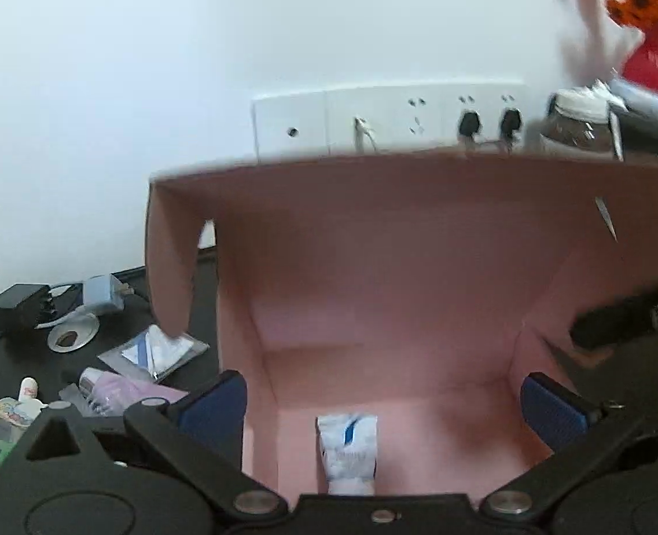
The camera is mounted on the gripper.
> Find the real distance, not the image one, between the spot at pixel column 177, row 142 and the spot at pixel column 442, row 139.
Close to 13.7 inches.
> Find the real distance, not the image one, between the spot at pixel column 118, row 367 and the spot at pixel column 369, row 331.
Close to 7.9 inches.
> Find the real distance, not the image one, between the spot at pixel column 596, row 36 and the spot at pixel column 613, row 8.
Close to 3.2 inches.
> Along the viewing direction, how far away is the spot at pixel column 442, row 139?
It's roughly 22.2 inches from the lens.
> Work out how far the spot at pixel column 369, row 331 is from the camera's viewpoint.
Roughly 9.5 inches.
> the camera and the spot at pixel column 613, row 8 less than 41 inches apart?
Yes.
> Report the depth value at the spot at pixel column 596, row 36.
It's 23.7 inches away.
